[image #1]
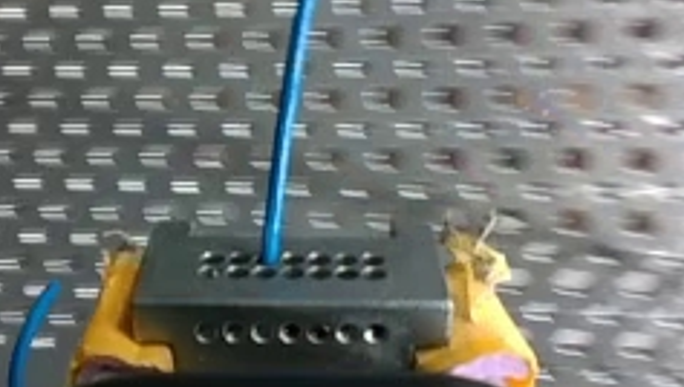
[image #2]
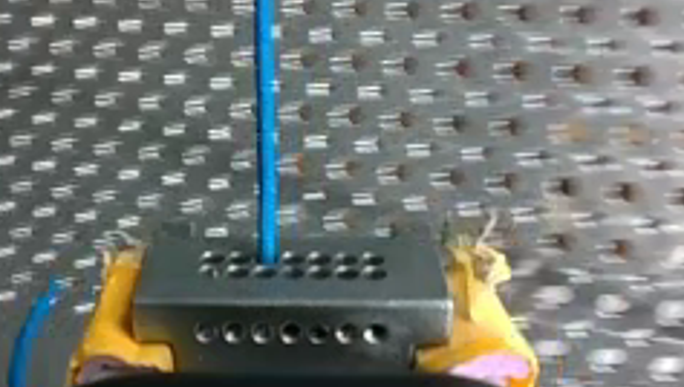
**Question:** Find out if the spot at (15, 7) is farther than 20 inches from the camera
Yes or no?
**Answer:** no

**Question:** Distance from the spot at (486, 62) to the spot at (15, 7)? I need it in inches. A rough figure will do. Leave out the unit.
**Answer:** 8

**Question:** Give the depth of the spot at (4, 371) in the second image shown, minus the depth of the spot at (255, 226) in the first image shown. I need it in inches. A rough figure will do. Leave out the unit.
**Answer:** 3

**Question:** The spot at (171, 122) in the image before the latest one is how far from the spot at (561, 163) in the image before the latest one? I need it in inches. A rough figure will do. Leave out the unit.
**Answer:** 5

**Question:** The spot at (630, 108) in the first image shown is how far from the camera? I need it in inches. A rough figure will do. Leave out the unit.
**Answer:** 11

